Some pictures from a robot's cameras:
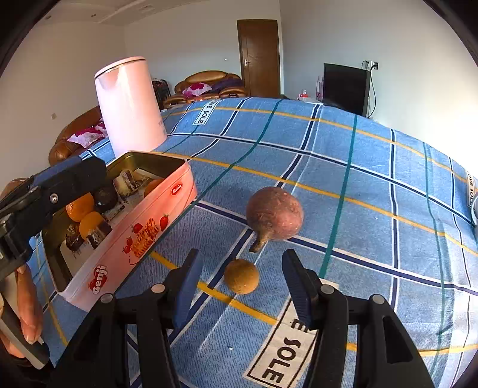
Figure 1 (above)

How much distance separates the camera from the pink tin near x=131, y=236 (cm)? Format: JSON {"estimate_cm": 14.6}
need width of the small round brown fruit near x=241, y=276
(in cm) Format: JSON {"estimate_cm": 2.7}
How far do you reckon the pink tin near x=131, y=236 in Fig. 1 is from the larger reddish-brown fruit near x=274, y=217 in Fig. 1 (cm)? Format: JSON {"estimate_cm": 12.8}
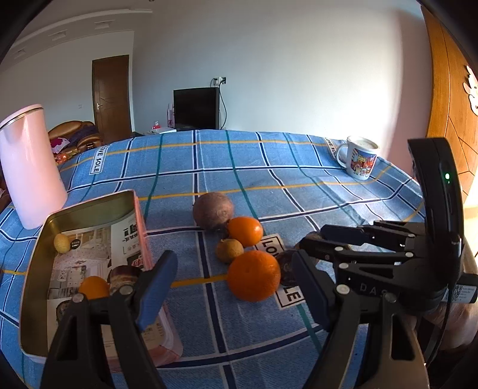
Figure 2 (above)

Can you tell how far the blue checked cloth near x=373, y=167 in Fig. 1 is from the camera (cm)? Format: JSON {"estimate_cm": 22.6}
